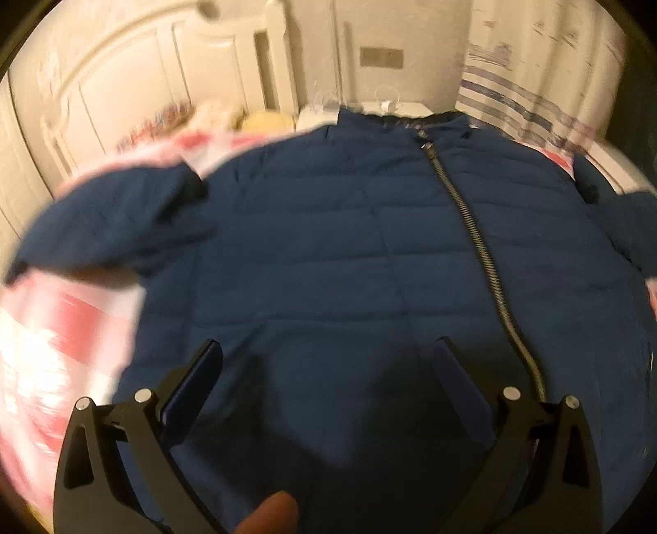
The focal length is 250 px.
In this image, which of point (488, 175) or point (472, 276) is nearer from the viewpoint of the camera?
point (472, 276)

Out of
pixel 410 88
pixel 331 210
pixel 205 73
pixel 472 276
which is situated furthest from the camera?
pixel 410 88

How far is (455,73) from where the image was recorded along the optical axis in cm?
72.6

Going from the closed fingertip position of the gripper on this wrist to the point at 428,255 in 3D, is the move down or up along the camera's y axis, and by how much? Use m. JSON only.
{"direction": "up", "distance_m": 0.045}

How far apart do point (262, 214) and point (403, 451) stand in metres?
0.196

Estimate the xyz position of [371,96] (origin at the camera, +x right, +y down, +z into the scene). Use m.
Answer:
(0.180, -0.719, 0.859)

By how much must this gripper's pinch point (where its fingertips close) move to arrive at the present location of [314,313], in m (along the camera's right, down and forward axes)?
(-0.007, -0.010, 0.017)

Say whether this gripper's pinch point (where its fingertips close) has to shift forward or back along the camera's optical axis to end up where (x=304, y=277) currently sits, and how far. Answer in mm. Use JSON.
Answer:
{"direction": "forward", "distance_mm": 35}

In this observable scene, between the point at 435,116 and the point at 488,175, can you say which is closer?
the point at 488,175

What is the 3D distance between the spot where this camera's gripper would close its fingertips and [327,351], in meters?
0.008

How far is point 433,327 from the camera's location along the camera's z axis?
135 mm

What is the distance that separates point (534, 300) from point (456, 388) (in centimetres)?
11.1

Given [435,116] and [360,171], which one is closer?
[360,171]

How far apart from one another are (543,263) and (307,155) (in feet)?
0.826

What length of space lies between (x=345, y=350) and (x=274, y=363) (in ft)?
0.127

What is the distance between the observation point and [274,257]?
177 mm

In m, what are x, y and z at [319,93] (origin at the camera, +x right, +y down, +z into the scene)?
(-0.035, -0.718, 0.848)

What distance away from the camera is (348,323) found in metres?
0.142

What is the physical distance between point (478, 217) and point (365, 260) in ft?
0.373

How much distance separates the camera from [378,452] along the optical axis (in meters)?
0.094

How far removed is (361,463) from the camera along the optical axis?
9.1 centimetres

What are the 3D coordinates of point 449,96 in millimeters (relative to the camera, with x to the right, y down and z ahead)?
(528, -758, 821)

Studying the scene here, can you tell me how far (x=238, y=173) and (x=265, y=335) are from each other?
0.187 meters

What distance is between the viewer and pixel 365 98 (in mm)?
867

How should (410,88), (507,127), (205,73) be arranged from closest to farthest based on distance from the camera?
(507,127) < (205,73) < (410,88)

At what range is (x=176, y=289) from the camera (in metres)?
0.161

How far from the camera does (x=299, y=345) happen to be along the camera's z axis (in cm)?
13.5
